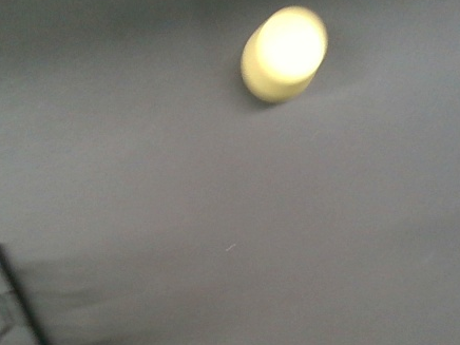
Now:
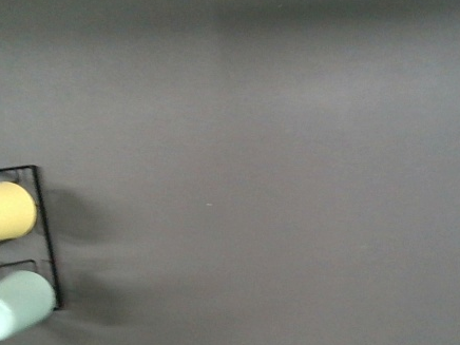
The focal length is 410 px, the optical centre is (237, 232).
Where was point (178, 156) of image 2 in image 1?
[179, 195]
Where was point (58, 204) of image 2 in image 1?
[38, 283]
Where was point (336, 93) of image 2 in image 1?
[366, 76]
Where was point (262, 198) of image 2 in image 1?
[294, 227]
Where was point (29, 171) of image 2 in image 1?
out of view
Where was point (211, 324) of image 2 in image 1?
out of view
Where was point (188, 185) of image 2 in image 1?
[198, 228]
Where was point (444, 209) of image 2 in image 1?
out of view
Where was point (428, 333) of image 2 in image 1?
out of view
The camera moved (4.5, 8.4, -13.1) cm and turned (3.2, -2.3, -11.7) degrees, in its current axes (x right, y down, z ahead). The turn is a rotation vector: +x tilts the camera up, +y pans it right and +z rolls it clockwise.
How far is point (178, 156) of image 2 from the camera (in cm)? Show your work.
Match in image 1: (179, 195)
Lens distortion: small
Without the rotation = (179, 195) rotated by (-3.2, 2.3, 11.7) degrees = (202, 209)
Disparity in y = 209 - 156 = 53 px
Pixels from centre = 209 - 232 = -23 px
Depth = (focal length × move down - pixels from centre × move ahead) / disparity = (410 × 8.4 - (-23) × (-13.1)) / 53 = (3444 - 301.3) / 53 = 3142.7 / 53 = 59.3 cm
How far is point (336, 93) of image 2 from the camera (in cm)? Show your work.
Match in image 1: (366, 76)
Lens distortion: small
Without the rotation = (366, 76) rotated by (-3.2, 2.3, 11.7) degrees = (409, 130)
Disparity in x = 409 - 336 = 73 px
Pixels from centre = 409 - 237 = 172 px
Depth = (focal length × move right - pixels from centre × move ahead) / disparity = (410 × 4.5 - 172 × (-13.1)) / 73 = (1845 - (-2253.2)) / 73 = 4098.2 / 73 = 56.1 cm
